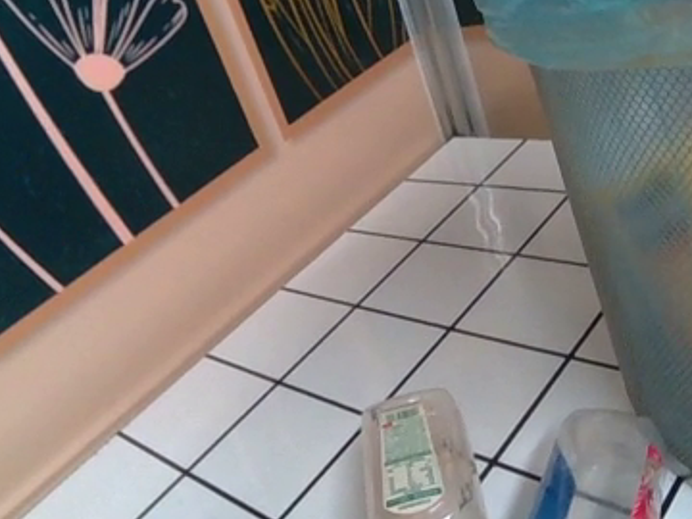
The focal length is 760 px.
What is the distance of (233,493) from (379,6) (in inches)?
21.55

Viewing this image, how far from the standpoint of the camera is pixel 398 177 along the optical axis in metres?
0.856

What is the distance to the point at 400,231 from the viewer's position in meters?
0.738

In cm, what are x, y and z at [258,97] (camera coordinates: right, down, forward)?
(-8.4, -15.6, 72.6)

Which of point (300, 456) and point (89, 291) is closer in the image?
point (300, 456)

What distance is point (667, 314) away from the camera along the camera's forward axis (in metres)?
0.339

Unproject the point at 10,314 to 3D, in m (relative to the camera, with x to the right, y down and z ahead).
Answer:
(-0.260, 0.042, 0.584)

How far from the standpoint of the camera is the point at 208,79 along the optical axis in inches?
26.95

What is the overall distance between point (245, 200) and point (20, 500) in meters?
0.324

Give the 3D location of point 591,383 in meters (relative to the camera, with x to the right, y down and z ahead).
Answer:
(0.157, 0.080, 0.491)

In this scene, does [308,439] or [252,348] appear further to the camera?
[252,348]

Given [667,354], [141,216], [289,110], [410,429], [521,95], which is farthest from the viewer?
[521,95]

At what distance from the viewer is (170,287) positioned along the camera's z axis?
683mm

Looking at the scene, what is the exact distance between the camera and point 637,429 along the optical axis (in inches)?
16.47

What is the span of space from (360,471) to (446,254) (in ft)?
0.804

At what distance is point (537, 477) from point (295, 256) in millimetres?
394

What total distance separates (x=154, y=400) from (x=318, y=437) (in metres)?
0.175

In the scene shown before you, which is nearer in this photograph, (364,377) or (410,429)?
(410,429)

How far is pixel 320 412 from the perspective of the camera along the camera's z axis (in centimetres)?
55.5

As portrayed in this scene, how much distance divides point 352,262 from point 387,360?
0.159m

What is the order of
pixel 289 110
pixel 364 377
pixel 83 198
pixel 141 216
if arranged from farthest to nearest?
1. pixel 289 110
2. pixel 141 216
3. pixel 83 198
4. pixel 364 377

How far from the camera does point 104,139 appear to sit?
2.035 feet

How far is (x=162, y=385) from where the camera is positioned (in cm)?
65.4
